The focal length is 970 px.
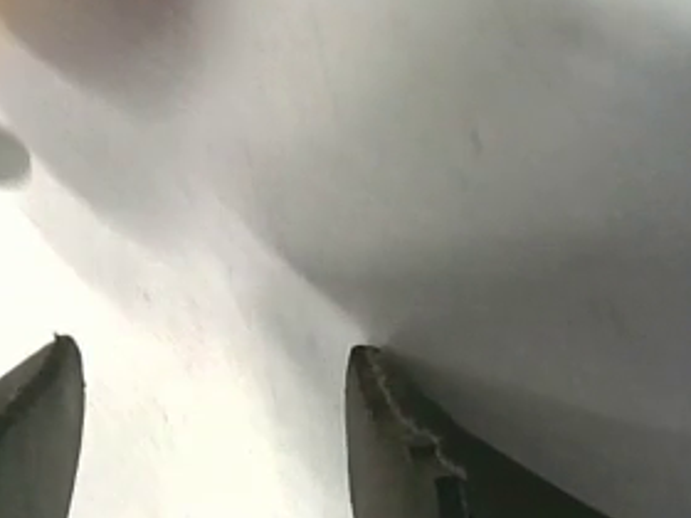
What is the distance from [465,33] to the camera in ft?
0.358

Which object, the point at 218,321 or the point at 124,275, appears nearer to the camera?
the point at 218,321

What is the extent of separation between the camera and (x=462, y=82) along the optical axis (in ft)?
0.369

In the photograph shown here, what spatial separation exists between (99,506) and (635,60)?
26.7 centimetres

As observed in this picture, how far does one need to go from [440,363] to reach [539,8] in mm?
54

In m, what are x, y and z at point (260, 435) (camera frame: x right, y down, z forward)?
(-0.017, 0.035, 0.192)

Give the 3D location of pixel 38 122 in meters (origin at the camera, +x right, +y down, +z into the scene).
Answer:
(-0.075, -0.034, 0.231)

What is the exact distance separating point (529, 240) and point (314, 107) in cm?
4.0

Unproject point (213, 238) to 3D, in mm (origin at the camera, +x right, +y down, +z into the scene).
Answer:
(-24, -4, 177)

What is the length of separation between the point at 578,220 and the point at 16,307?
0.242 m

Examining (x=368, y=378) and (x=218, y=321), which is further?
(x=218, y=321)

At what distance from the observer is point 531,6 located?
10.1cm

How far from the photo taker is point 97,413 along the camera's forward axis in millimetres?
279

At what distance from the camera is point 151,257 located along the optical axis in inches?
8.03

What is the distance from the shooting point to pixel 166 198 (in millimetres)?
188

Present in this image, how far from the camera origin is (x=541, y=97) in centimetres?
10.4

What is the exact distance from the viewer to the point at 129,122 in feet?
0.619

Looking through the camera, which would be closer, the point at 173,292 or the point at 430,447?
the point at 430,447

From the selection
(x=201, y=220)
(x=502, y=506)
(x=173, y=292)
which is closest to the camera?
(x=502, y=506)

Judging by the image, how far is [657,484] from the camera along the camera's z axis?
11.2 cm

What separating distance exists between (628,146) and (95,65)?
0.125 m

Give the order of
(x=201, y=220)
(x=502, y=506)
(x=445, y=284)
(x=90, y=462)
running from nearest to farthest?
(x=502, y=506)
(x=445, y=284)
(x=201, y=220)
(x=90, y=462)
